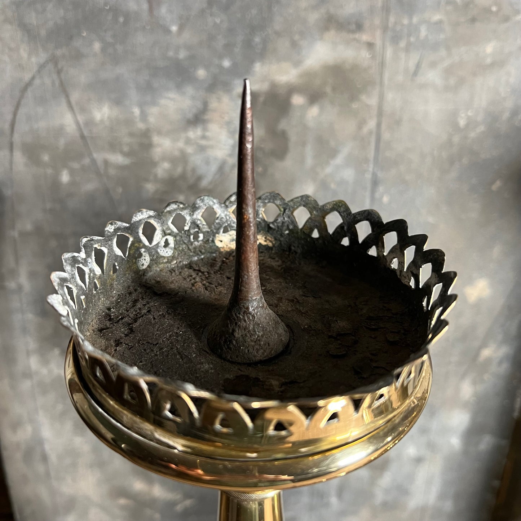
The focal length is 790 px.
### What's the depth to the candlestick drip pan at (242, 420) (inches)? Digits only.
10

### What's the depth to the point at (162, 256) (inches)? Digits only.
14

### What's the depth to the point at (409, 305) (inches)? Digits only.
12

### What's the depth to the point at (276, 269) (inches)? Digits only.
14

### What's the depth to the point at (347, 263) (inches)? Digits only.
14

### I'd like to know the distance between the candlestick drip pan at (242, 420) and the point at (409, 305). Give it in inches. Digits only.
4

